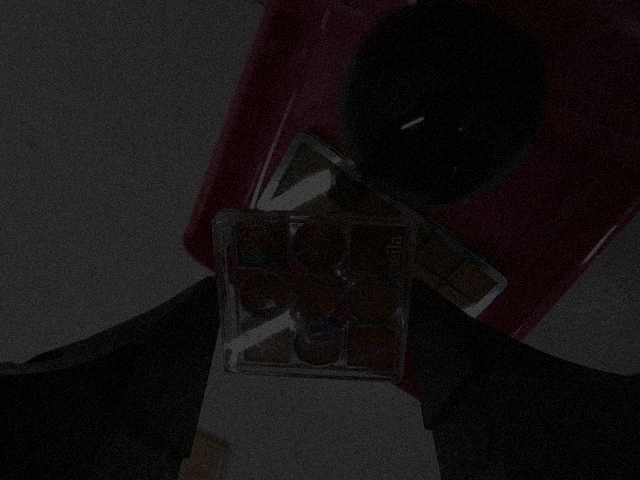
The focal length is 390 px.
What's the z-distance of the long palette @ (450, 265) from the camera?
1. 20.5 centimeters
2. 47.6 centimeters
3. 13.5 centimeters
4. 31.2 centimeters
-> 1
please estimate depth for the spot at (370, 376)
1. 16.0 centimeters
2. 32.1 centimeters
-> 1
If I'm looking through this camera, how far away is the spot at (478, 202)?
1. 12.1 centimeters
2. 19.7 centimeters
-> 2
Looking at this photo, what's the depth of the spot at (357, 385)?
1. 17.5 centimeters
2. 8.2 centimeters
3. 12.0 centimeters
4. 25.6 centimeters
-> 4
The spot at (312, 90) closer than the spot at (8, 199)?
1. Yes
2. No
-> 1
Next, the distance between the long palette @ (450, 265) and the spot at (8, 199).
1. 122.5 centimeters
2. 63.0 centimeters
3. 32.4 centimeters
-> 3
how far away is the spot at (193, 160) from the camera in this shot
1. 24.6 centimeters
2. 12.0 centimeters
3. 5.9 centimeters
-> 1
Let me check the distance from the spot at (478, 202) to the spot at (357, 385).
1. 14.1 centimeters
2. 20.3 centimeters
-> 1
